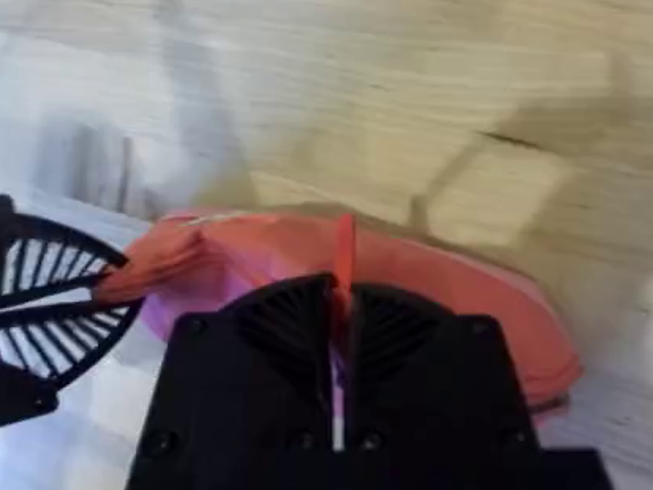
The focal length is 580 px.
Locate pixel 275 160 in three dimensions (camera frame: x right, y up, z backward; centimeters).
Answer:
(-2.7, 4.6, -31.3)

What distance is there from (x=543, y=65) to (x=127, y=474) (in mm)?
336

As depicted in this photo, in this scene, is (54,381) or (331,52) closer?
(54,381)

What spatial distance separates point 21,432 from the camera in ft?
1.302

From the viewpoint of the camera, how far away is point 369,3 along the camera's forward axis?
0.940ft

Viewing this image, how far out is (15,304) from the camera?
0.239 m

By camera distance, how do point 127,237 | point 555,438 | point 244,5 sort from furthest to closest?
point 127,237 → point 244,5 → point 555,438

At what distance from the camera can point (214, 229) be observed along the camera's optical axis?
23.7cm

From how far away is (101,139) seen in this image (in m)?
0.350

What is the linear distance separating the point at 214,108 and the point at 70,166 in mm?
108

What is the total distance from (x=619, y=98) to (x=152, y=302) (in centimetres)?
22.9

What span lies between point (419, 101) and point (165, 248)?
0.140 meters

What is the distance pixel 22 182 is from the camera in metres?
0.375

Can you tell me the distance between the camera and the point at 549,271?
0.270 m

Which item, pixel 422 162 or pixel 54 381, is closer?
pixel 54 381

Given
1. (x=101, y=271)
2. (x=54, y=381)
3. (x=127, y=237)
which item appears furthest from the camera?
(x=127, y=237)

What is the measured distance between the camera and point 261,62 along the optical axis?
1.015 ft

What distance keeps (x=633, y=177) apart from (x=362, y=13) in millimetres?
150

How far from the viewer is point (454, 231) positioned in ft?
0.929

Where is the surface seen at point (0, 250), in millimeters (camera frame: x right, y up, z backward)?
(-128, -2, -230)

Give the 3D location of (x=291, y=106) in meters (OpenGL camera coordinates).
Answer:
(-0.018, 0.074, -0.306)

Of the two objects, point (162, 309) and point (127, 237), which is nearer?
point (162, 309)

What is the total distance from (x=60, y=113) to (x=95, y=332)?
17.3cm
